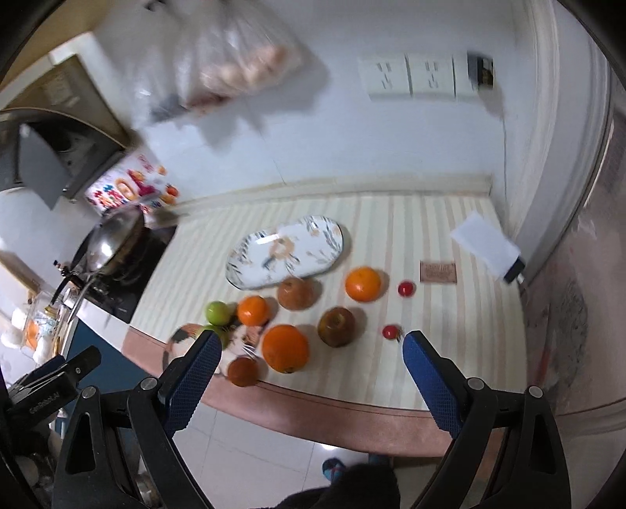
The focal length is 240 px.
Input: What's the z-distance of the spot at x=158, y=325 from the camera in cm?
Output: 55 cm
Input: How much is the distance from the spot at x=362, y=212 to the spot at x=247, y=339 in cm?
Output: 39 cm
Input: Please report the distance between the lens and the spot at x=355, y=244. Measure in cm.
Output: 51 cm
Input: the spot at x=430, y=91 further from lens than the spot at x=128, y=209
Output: nope
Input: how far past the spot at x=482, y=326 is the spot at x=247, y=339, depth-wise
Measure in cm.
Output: 13 cm
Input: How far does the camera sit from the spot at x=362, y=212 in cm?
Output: 56 cm
